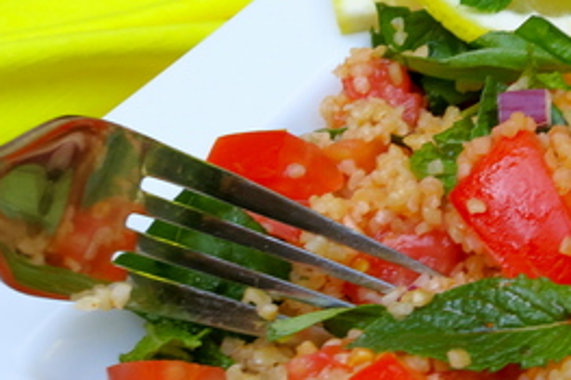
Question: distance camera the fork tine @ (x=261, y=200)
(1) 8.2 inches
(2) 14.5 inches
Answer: 1

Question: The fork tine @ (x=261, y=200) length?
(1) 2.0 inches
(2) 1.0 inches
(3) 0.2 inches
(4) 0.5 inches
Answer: 1

